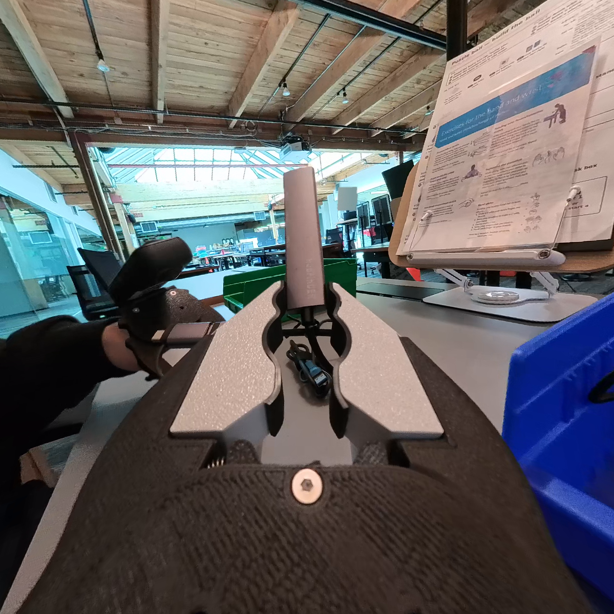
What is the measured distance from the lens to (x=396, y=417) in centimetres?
6.6

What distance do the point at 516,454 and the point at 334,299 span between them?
10.9cm

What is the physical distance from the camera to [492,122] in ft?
1.393

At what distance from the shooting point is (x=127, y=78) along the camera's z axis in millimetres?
3670

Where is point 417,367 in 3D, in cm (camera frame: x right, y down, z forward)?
(3.5, 1.9, 8.0)

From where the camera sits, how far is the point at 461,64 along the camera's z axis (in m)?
0.519

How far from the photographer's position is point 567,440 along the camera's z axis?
13.4cm

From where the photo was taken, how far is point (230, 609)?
0.121ft

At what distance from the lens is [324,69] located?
13.525 feet

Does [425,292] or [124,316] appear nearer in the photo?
[124,316]

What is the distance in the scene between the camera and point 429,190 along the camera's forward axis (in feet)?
1.616

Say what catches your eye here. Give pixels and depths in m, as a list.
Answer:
- blue bin (558, 415): 0.132 m
- grey bar-shaped hub (302, 239): 0.146 m
- document stand (499, 256): 0.354 m
- green bin (252, 286): 0.506 m

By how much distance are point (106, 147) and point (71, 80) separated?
43.59 inches

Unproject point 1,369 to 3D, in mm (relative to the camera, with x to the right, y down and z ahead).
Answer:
(-326, 66, 275)

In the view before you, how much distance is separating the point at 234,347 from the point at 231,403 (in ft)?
0.075

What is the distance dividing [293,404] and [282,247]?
462.7 centimetres

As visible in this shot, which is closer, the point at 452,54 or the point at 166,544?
the point at 166,544

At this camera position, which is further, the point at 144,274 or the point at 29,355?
the point at 29,355
